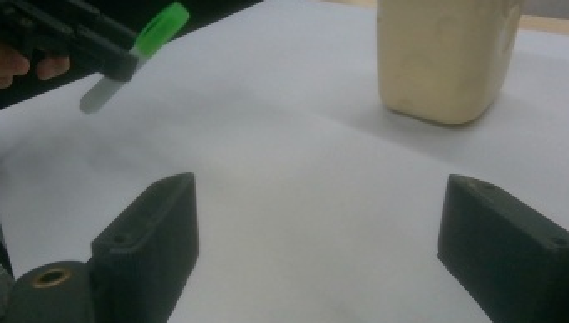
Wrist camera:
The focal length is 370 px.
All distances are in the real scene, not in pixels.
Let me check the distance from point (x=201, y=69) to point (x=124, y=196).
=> 21.9 cm
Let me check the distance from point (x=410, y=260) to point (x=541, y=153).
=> 12.9 cm
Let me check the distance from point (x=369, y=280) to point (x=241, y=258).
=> 7.5 cm
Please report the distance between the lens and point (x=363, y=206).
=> 23.4 cm
